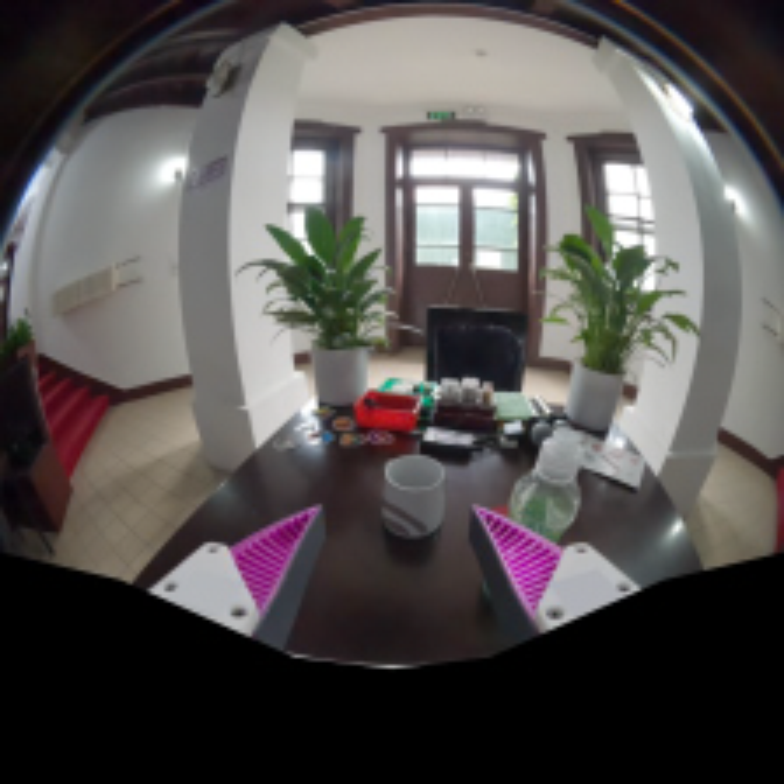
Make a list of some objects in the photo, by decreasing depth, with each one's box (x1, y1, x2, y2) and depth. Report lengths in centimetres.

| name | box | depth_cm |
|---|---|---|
| black chair | [427, 304, 528, 382] | 128.5 |
| black chair | [430, 322, 525, 392] | 116.6 |
| small white bottle | [441, 378, 462, 402] | 75.2 |
| small white bottle | [462, 378, 480, 406] | 74.2 |
| potted green plant | [238, 206, 396, 406] | 65.9 |
| round sticker | [273, 434, 298, 452] | 64.3 |
| potted green plant | [542, 206, 700, 430] | 59.6 |
| white ceramic mug | [382, 455, 444, 539] | 46.4 |
| clear plastic bottle | [508, 438, 581, 542] | 22.3 |

